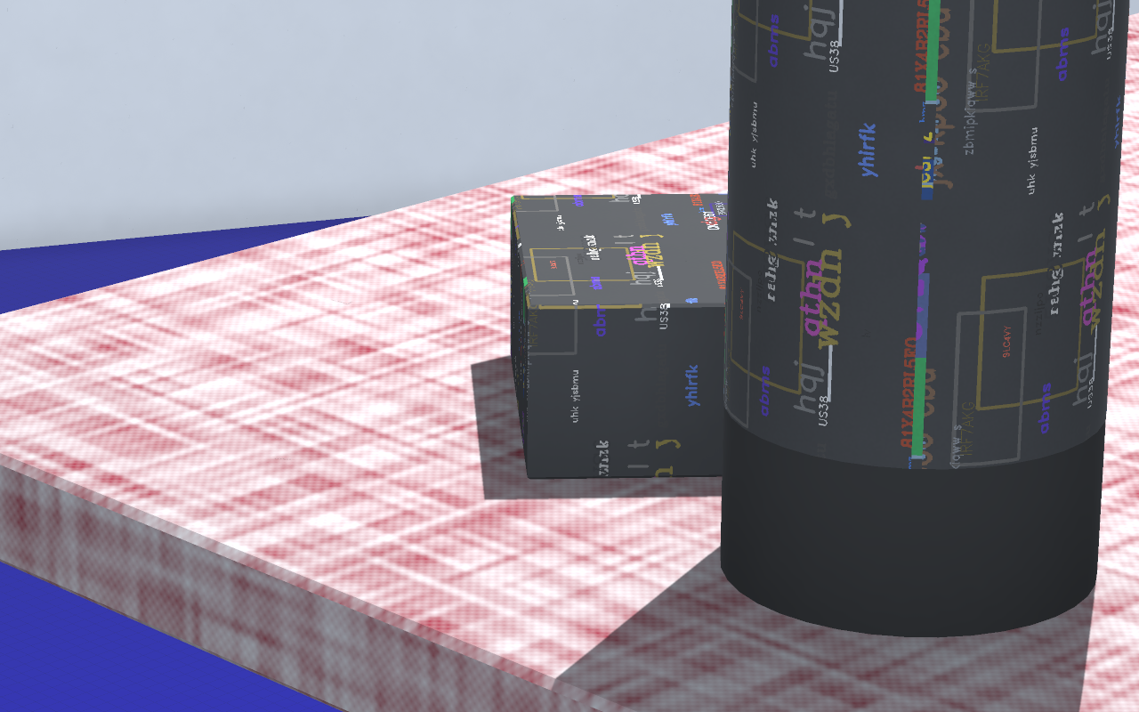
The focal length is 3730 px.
distance from camera to the box @ column 619, row 334? Answer in cm. Return JSON.
Answer:
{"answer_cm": 91.4}
Which one is closer up, pixel column 997, row 58 or pixel column 605, row 188? Return JSON.
Answer:
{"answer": "pixel column 997, row 58"}
Range to pixel column 626, row 95? Answer in cm. Return JSON.
Answer:
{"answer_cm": 342.7}
Roughly how far is the box @ column 619, row 334 from pixel column 714, row 223 in the actual scene? Answer in cm. Return JSON.
Answer:
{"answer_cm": 7.5}
I'd like to know the distance between pixel column 997, row 58 and pixel column 626, row 95. Answer in cm. Return JSON.
Answer:
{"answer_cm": 264.2}
